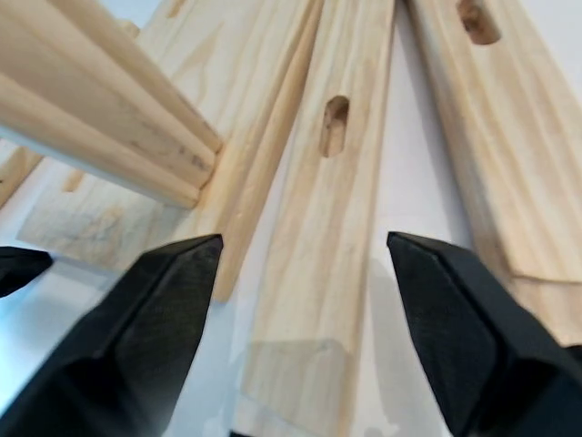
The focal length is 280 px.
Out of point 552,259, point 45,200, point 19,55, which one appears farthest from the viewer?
point 45,200

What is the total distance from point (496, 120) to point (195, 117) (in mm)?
128

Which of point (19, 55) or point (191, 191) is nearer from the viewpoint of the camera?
point (19, 55)

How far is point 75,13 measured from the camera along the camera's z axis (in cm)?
7.8

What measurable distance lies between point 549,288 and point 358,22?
0.16 metres

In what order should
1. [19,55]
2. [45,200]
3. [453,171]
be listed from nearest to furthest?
1. [19,55]
2. [453,171]
3. [45,200]

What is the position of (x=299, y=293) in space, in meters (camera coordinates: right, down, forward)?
(0.002, 0.025, 0.112)

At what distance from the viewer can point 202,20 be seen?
0.676 feet

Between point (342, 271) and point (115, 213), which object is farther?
point (115, 213)

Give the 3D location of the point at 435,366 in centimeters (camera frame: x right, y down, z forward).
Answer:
(3.6, 3.4, 7.0)

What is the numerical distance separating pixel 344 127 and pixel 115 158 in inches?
4.16

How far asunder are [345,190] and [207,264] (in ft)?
0.23

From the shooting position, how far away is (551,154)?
4.10 inches

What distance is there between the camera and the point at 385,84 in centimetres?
14.4

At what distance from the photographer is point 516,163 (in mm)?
106

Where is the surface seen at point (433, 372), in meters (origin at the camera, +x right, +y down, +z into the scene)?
(0.036, 0.036, 0.071)

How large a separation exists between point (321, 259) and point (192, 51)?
17.8cm

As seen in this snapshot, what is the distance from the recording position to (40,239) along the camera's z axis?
16.5 centimetres

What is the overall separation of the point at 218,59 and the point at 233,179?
0.10 meters

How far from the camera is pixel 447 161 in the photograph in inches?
5.03

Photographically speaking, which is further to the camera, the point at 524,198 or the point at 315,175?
the point at 315,175

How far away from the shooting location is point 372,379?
10.2cm

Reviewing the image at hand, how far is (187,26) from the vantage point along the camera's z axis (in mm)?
209
